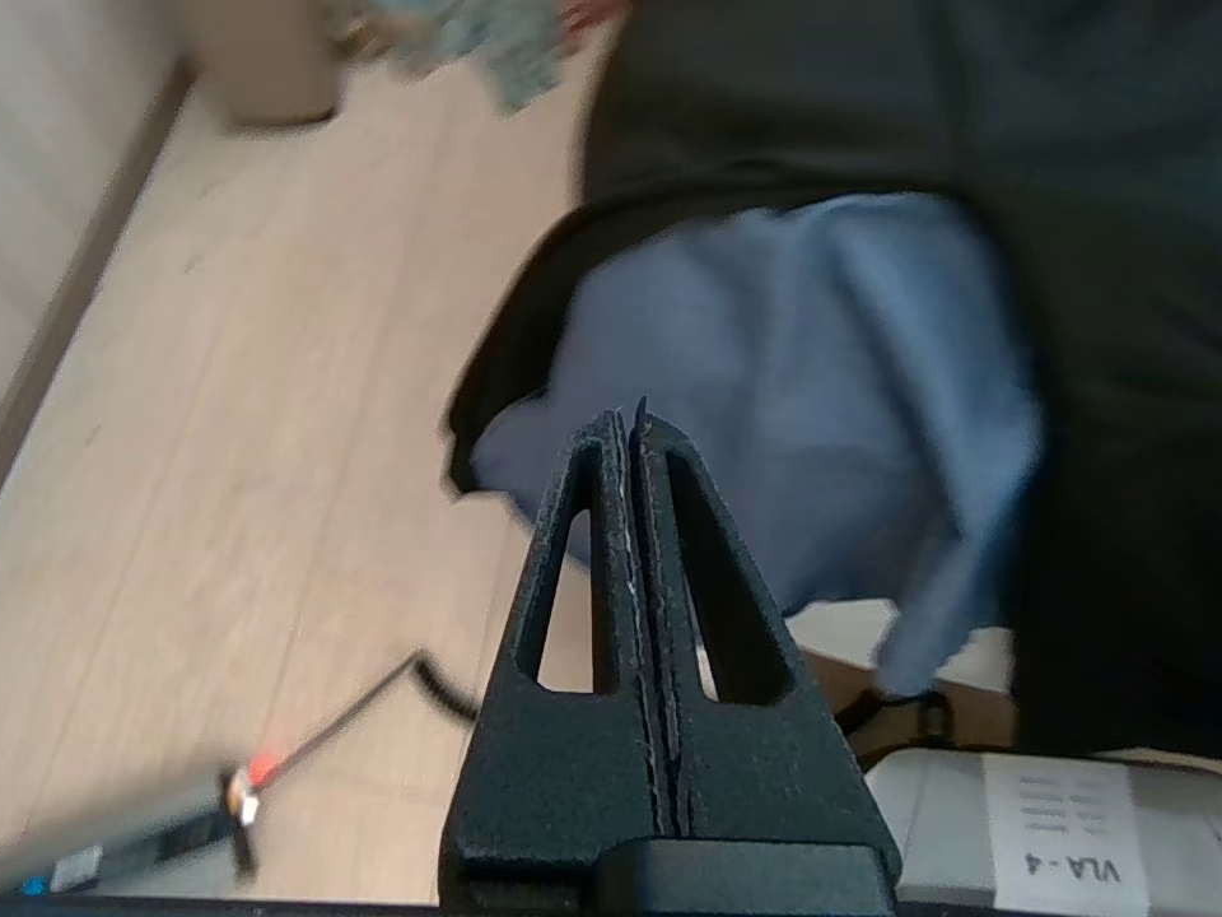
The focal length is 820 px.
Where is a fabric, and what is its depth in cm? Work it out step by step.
Position in the image: (802, 333)
Endpoints: (582, 282), (1018, 497)
Apparent span = √((1018 − 582)² + (497 − 282)²) = 486 px
Physical span ≈ 20.8 cm
Distance = focal length × physical span / apparent span = 820 × 20.8 / 486 = 35.1 cm
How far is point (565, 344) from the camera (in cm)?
40.1
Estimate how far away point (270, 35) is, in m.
1.045
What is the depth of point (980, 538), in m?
0.321
